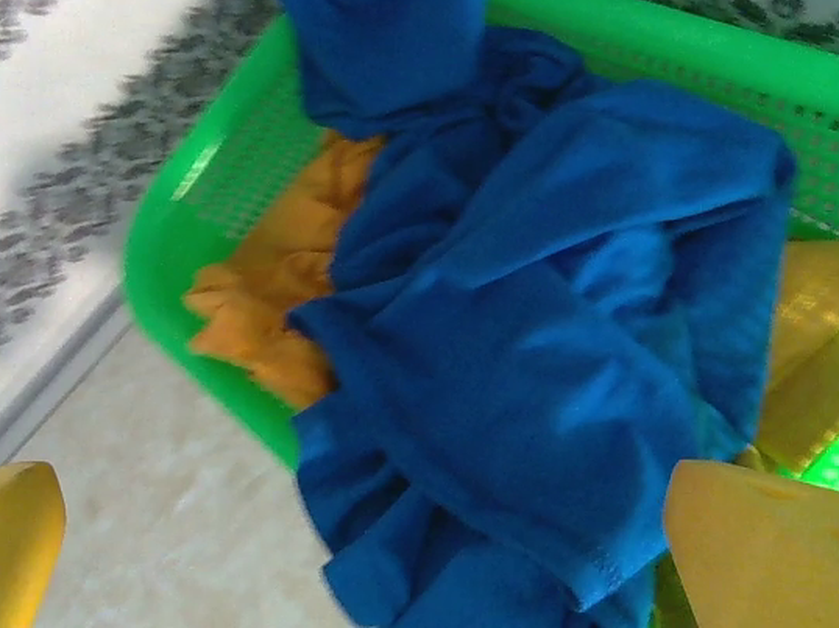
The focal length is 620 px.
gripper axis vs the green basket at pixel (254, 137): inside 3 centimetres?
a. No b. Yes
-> a.
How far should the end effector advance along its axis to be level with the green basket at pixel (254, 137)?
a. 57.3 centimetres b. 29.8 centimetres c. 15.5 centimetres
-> b.
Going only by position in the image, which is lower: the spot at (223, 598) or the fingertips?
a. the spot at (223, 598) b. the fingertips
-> a.
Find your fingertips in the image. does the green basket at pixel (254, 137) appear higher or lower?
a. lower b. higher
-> b.
